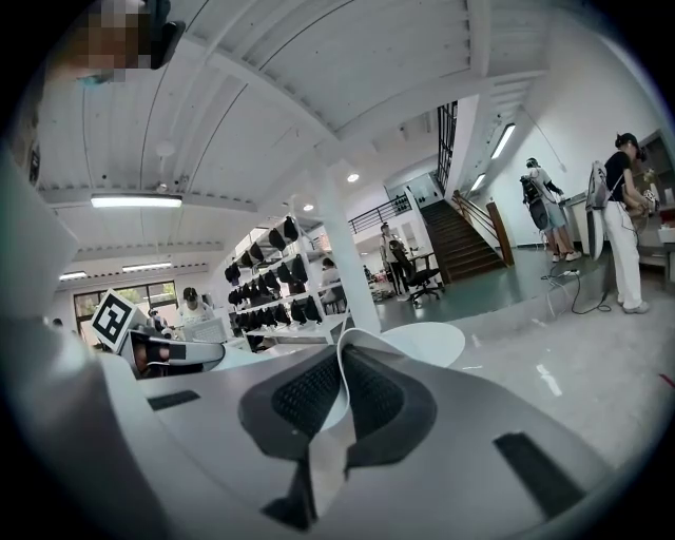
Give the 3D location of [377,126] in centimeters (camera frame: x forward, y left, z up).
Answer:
(154.2, -42.4, 173.2)

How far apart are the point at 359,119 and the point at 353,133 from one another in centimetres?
21.2

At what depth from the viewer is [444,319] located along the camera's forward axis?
1589 mm

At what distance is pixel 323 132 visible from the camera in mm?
1531

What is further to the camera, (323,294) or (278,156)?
(323,294)

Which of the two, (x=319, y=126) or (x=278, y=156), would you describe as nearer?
(x=319, y=126)

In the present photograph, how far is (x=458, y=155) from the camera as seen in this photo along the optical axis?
2.672m

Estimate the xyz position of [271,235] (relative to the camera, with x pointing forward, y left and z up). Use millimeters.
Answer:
(1684, 786, 368)

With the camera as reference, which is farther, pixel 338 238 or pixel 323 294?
pixel 323 294

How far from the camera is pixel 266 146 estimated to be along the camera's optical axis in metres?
1.648

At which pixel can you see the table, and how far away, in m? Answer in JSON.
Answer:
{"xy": [427, 340], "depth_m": 0.667}

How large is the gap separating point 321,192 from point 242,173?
1270 millimetres

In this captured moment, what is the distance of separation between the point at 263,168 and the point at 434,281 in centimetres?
373.3

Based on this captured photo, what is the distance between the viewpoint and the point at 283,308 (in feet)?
5.816

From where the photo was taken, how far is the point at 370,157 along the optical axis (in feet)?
22.548

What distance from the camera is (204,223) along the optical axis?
8.726 feet

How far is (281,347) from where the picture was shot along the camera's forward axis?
2.752 m

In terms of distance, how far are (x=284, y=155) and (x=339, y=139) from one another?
2.635ft
